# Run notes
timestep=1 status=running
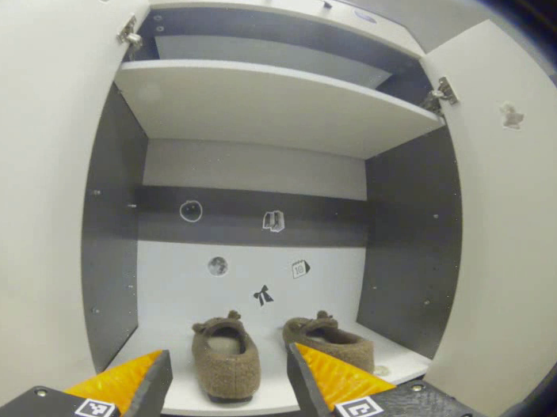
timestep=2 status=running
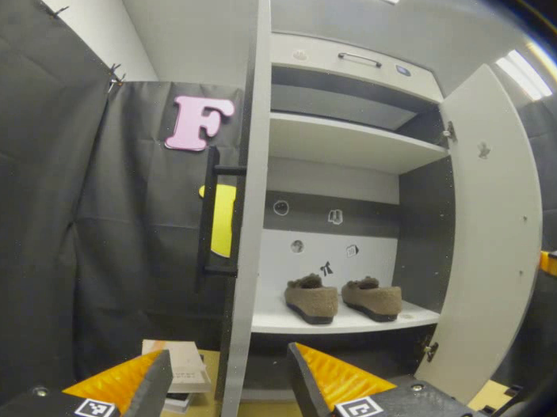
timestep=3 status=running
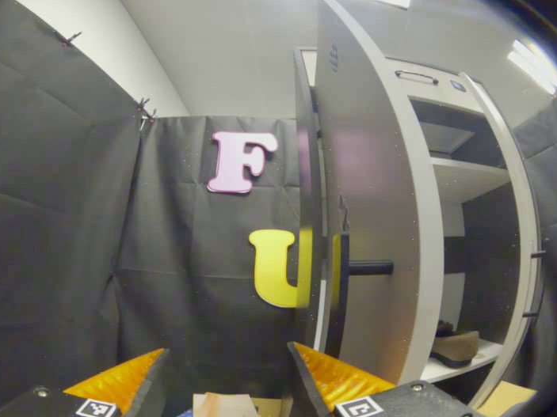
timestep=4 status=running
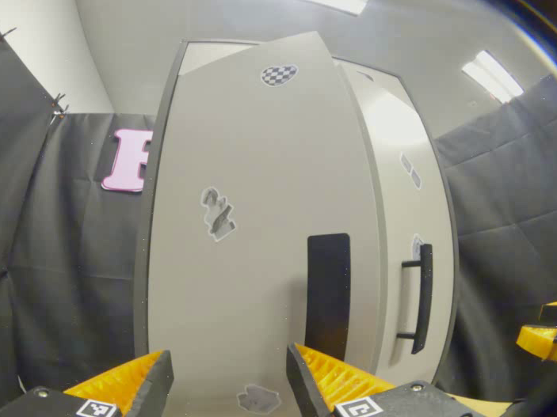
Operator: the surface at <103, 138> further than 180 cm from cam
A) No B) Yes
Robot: A
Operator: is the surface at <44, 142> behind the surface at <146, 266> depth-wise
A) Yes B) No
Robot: A
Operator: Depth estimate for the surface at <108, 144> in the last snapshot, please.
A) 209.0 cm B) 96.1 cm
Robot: B
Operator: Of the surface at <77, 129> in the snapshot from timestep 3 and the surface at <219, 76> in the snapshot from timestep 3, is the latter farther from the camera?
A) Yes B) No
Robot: A
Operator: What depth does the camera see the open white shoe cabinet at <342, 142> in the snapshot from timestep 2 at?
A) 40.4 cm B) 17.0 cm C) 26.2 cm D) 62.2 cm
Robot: D
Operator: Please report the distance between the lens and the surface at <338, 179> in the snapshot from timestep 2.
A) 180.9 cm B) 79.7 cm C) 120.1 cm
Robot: B
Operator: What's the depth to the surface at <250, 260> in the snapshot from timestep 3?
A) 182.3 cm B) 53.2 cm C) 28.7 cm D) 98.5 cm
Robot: D
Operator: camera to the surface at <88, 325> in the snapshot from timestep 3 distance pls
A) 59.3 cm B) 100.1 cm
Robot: A
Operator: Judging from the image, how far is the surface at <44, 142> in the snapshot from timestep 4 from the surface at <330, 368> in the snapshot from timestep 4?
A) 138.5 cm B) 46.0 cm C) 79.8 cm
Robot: A
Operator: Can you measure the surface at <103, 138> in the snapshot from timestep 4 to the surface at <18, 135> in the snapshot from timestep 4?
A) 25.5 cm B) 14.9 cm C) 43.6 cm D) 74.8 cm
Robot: C
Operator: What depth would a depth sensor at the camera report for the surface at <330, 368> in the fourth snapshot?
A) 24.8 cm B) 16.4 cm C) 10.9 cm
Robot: C
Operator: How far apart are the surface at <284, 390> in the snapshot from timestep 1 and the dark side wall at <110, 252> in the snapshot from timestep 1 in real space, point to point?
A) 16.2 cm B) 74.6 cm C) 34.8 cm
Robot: C
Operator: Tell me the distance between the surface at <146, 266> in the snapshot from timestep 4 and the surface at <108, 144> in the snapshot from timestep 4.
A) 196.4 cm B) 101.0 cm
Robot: B
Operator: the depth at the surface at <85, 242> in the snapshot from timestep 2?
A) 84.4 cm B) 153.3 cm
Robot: A
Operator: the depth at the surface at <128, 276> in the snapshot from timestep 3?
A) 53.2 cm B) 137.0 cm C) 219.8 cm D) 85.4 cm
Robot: D
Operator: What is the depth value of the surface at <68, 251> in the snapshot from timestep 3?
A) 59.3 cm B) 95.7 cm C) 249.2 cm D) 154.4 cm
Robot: A
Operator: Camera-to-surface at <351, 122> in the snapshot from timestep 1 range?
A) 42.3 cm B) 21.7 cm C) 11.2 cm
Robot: A
